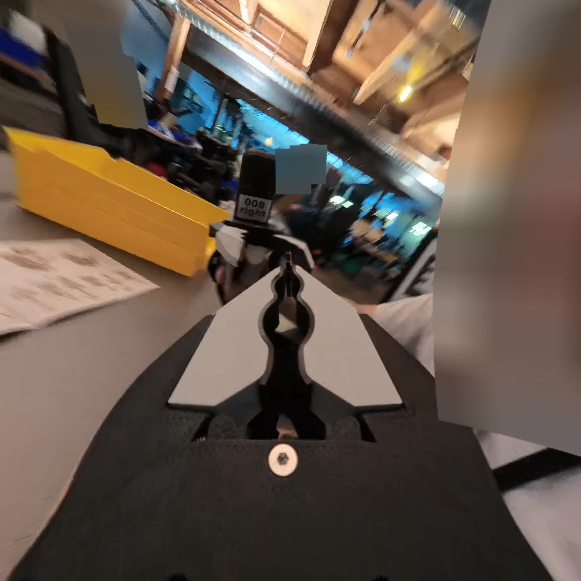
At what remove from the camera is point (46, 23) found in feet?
14.477

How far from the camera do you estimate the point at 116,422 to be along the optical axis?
6.1 cm

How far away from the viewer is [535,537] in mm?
182

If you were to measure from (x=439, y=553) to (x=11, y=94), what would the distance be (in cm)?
730.2

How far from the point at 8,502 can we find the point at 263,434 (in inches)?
6.53

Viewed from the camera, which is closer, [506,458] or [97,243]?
[506,458]

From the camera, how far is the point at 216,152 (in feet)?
3.278

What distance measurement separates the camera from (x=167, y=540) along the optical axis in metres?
0.040

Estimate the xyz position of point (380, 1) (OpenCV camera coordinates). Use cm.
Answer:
(109.5, -350.5, 295.5)

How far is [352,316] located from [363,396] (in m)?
0.034

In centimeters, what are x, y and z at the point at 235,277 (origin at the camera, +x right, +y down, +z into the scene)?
(-6.0, -1.4, 26.6)

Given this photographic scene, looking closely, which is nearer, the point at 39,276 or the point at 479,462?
the point at 479,462

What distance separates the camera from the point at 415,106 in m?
4.591

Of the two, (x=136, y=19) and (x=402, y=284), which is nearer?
(x=402, y=284)

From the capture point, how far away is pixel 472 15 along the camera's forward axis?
1.693 meters

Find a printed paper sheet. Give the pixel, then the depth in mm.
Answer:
(63, 276), 289 mm

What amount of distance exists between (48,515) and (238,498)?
0.578 feet

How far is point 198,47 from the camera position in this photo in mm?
4934
